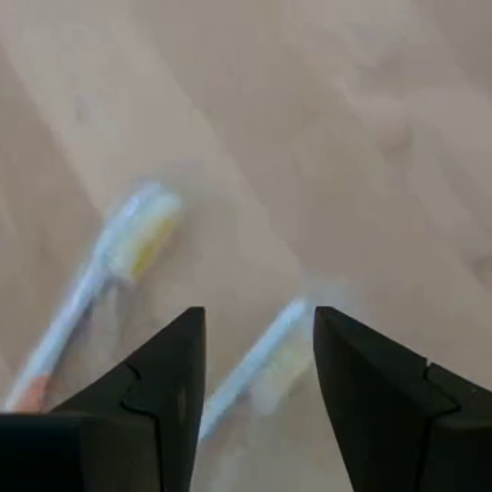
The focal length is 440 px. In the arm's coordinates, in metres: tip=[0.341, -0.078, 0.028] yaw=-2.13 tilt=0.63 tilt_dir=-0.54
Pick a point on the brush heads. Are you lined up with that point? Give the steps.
Brush heads: at (135, 237)
Spot straight below the gripper: (252, 333)
Error right in the picture ≈ -0.037 m
Error up in the picture ≈ 0.030 m
Picture right, in the arm's axes = (cos(yaw), sin(yaw)) = (cos(-2.13), sin(-2.13)) = (-0.531, -0.848)
Picture up, in the arm's axes = (-sin(yaw), cos(yaw)) = (0.848, -0.531)
Move = error right * picture right + error up * picture up = -0.037 * (-0.531, -0.848) + 0.030 * (0.848, -0.531) = (0.045, 0.015) m
Goal = tip + move = (0.341, -0.078) + (0.045, 0.015) = (0.386, -0.063) m
Length of the move = sqrt(0.045^2 + 0.015^2) = 0.047 m
Lined up (within 0.02 m)? 0.047 >= 0.02, so no
